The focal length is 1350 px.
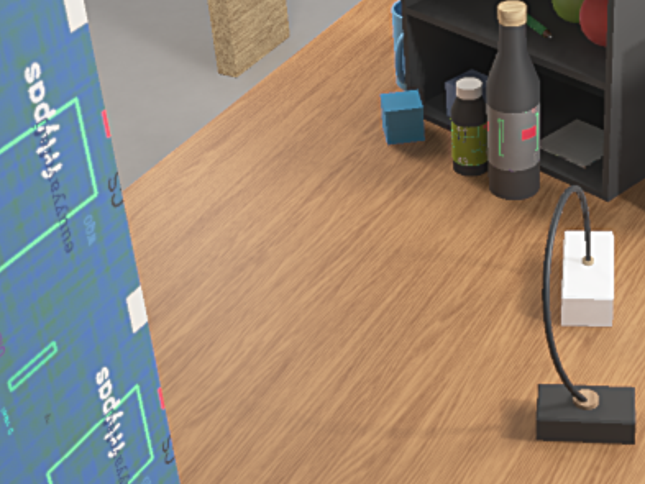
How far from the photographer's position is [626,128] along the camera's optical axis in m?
1.50

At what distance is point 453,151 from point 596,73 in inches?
8.24

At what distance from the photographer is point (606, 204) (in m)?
1.53

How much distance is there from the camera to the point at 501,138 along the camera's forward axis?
1.52m

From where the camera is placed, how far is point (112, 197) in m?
0.69

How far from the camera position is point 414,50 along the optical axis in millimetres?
1702

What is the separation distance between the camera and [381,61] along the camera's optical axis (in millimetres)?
1880

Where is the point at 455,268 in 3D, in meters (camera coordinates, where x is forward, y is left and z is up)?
(1.457, -0.143, -0.028)

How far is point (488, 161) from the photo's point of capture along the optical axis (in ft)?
5.28

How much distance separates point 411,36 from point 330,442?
0.63 meters

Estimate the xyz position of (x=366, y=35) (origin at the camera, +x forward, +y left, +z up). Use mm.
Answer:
(1954, -64, 299)

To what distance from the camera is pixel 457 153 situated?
160.0 centimetres

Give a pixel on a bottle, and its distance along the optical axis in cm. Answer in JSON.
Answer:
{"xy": [470, 128], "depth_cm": 157.2}
